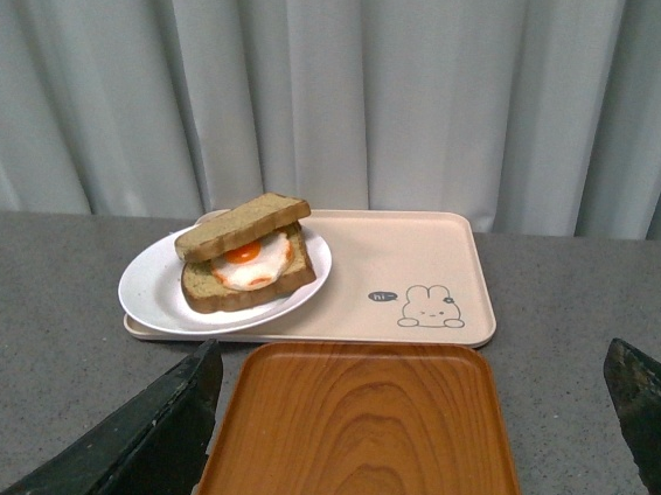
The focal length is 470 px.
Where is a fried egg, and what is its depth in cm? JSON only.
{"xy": [255, 264], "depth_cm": 49.7}
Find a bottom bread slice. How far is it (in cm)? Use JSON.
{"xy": [206, 293], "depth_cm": 47.5}
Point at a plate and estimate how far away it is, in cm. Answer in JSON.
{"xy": [151, 298], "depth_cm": 49.1}
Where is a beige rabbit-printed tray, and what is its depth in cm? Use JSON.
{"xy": [405, 281], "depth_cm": 54.0}
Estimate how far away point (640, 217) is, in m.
0.611
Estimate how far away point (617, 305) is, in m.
0.504
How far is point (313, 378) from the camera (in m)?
0.415
